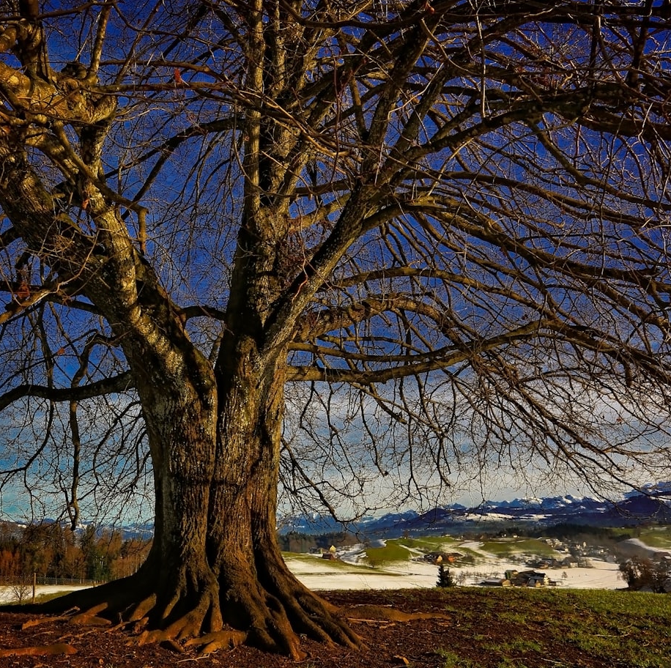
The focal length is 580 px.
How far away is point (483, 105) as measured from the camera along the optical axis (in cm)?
299

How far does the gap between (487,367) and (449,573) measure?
334 inches

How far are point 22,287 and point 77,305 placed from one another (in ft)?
8.07

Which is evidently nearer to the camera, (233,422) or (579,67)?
(579,67)

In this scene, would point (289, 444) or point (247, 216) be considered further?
point (289, 444)

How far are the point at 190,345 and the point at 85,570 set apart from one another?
1573 centimetres

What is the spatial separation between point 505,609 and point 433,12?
6883mm

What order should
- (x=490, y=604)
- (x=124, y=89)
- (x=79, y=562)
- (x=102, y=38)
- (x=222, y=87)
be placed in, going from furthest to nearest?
(x=79, y=562) → (x=490, y=604) → (x=102, y=38) → (x=124, y=89) → (x=222, y=87)

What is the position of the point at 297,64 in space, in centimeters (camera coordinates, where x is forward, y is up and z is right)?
(536, 248, -35)

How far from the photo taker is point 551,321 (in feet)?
17.3

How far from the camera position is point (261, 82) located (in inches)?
191

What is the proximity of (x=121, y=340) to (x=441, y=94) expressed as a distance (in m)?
4.16

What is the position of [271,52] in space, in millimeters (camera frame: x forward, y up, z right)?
(5745, 2778, -634)

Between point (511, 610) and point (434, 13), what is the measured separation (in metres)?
6.71

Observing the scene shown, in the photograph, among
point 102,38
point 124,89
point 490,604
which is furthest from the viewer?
point 490,604

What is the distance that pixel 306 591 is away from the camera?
529 centimetres

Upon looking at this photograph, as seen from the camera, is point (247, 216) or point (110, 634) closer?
point (110, 634)

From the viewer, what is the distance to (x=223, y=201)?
4.35 meters

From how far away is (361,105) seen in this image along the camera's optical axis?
16.1ft

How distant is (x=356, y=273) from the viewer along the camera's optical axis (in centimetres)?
586

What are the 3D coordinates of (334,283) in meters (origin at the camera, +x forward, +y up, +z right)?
(5.12, 0.44, -0.01)

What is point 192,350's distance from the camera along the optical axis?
523 cm

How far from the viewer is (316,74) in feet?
22.2
